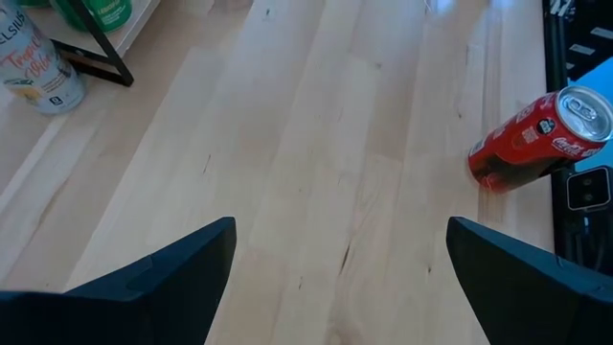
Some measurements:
After a left-right flip of the image, is the red Coca-Cola can seen at (558, 132) to the right or left of the green can seen at (105, 15)? Answer: Left
Nudge the green can seen at (105, 15) a little rightward in the picture: are the red Coca-Cola can seen at (558, 132) and the green can seen at (105, 15) then closer together or further apart? Answer: Closer together
To move the white can seen at (39, 77) toward the frame edge it is already nearest, should the wrist yaw left or right? Answer: Right
